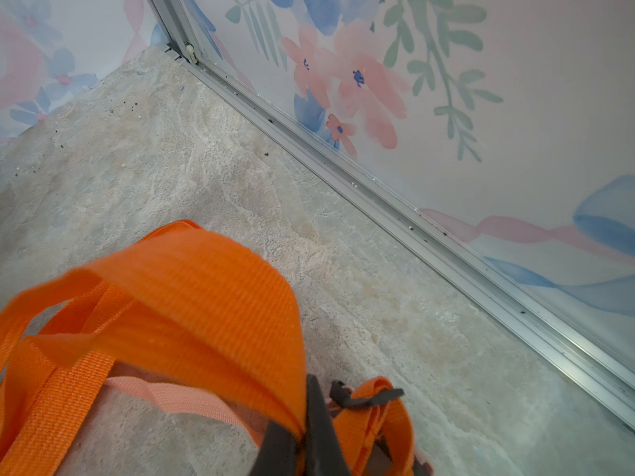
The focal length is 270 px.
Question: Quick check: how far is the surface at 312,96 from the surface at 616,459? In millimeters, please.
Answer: I'd say 345 millimeters.

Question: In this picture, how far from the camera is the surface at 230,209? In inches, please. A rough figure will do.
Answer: 10 inches or so.

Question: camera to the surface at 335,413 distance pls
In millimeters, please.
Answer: Its depth is about 164 millimeters.

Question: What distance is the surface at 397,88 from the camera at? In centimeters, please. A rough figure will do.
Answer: Roughly 20 centimeters.

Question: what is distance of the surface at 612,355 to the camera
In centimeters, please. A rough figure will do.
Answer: That's 20 centimeters.

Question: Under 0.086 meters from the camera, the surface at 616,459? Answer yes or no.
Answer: no

